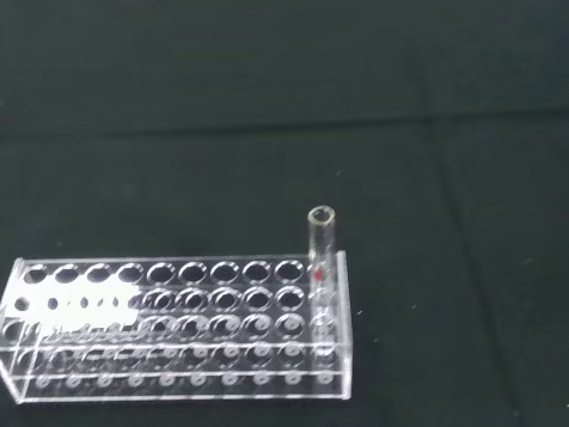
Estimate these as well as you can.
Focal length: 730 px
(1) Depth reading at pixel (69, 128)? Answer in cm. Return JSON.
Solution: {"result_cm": 77.6}
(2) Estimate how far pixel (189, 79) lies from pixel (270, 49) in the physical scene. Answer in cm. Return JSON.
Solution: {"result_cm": 10.9}
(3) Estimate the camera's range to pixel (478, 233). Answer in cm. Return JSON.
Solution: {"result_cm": 65.5}
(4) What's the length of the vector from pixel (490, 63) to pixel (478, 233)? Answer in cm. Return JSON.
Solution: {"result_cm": 26.9}
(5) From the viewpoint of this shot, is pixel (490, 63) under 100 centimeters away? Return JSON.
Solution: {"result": true}
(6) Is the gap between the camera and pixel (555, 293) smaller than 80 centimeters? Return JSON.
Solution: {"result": true}
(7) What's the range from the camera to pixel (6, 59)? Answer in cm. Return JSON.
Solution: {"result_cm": 87.3}
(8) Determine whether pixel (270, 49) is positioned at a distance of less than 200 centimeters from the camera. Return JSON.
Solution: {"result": true}
